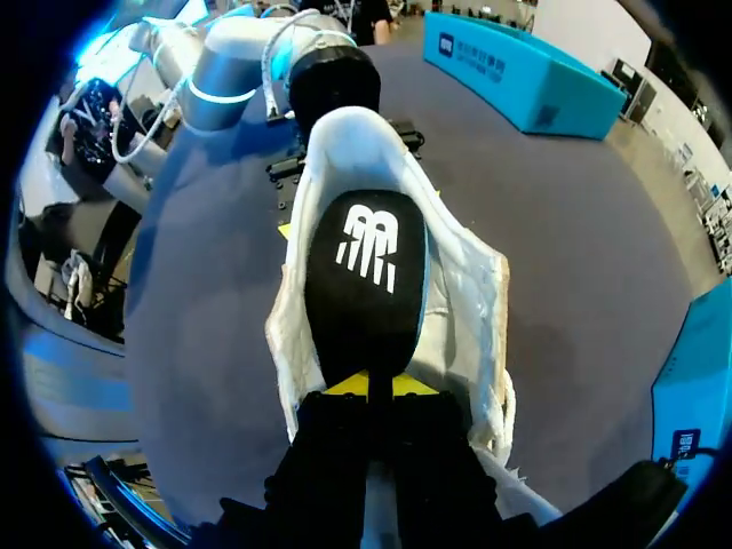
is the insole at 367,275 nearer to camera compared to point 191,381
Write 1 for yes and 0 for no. 1
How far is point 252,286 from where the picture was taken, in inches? 7.8 in
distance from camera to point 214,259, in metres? 0.210 m
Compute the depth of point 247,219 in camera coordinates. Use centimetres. 22.5 cm
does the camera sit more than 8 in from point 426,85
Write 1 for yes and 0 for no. 1
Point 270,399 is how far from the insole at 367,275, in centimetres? 13.9 cm
